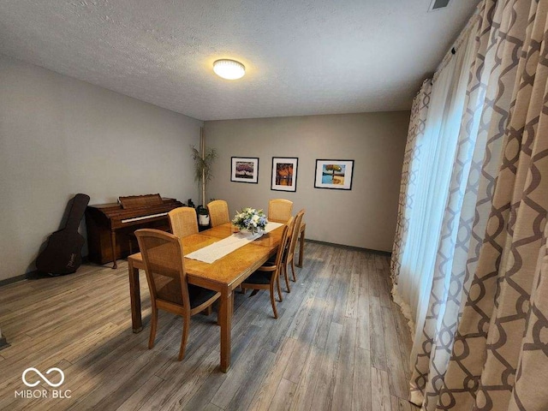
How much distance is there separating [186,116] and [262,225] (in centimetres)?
353

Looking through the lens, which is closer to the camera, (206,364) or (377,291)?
(206,364)

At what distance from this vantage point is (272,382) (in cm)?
151

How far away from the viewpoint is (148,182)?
3965 millimetres

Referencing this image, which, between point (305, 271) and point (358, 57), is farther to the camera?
point (305, 271)

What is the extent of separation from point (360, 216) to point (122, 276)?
12.9 feet

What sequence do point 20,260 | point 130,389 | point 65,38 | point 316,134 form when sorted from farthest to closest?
point 316,134, point 20,260, point 65,38, point 130,389

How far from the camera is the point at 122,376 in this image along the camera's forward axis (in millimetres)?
1498

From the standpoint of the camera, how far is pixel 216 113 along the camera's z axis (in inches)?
171

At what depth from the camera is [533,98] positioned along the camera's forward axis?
2.31 feet

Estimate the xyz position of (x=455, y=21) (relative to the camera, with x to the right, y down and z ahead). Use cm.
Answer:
(127, -128, 149)

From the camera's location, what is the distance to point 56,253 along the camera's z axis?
8.86ft

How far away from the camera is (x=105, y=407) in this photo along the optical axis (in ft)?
4.28

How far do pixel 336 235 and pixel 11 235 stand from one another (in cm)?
468

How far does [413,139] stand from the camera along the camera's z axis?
265 cm

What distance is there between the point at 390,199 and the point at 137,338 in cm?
402

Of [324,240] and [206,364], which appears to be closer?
[206,364]

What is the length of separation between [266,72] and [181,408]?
9.83 ft

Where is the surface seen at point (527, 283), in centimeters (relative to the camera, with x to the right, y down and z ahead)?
(83, 26, 70)

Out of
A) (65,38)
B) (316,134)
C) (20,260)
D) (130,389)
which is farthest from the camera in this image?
(316,134)

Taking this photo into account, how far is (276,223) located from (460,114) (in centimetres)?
229

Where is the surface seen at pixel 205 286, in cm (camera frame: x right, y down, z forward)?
(-49, 58, 153)

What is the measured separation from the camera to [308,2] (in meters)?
1.38
